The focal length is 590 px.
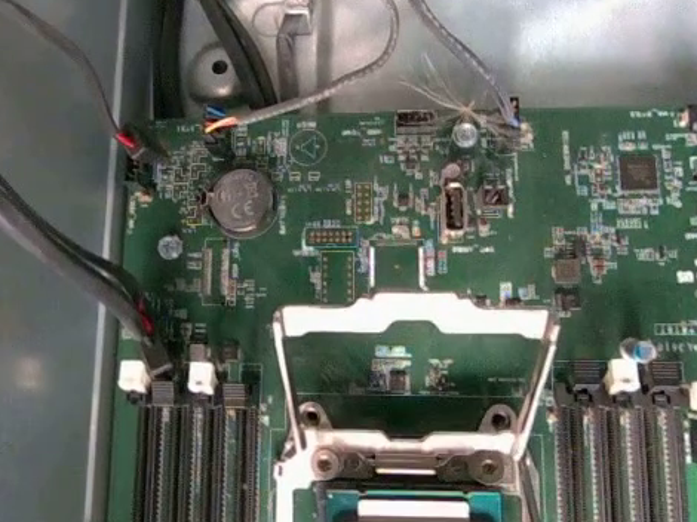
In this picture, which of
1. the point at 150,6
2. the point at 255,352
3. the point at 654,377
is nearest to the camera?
the point at 654,377

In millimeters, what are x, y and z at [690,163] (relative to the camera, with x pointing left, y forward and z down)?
(-103, 181, -29)

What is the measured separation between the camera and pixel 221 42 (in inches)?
8.19

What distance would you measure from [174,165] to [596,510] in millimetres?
164

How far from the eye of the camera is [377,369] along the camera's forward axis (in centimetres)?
17.7

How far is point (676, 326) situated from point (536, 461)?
0.187ft

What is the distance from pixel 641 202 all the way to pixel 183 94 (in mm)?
158

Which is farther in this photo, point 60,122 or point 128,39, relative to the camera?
point 128,39

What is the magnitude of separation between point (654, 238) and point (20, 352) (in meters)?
0.178

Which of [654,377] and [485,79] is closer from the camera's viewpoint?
[485,79]

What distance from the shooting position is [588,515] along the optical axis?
6.52 inches

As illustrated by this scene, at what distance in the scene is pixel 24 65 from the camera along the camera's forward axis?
0.138 metres

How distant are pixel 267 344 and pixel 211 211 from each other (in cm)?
4.5

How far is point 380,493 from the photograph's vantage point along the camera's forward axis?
0.497ft

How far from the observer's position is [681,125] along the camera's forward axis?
0.601 feet

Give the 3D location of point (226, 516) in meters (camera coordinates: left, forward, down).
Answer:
(0.036, 0.170, 0.075)

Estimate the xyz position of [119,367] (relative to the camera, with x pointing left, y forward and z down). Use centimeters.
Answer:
(7.1, 17.9, 3.3)

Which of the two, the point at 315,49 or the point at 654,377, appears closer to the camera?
the point at 654,377

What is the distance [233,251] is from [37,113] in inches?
2.67

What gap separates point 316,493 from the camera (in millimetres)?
168

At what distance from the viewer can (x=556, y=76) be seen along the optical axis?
0.203 m

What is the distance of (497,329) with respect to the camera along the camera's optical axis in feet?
0.425

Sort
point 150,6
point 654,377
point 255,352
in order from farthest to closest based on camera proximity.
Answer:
point 150,6 > point 255,352 > point 654,377
